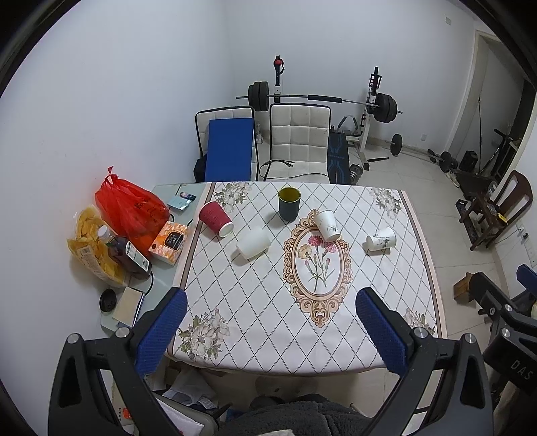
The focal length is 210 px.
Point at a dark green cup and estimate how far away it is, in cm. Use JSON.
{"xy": [288, 196], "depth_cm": 70.0}
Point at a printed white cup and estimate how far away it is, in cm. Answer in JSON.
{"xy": [325, 220], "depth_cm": 65.7}
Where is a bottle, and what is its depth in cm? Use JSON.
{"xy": [121, 250], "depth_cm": 49.4}
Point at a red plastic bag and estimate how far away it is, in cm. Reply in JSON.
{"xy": [135, 212], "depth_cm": 60.4}
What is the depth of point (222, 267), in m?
0.641
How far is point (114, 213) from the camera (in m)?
0.554
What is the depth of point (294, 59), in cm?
164.8
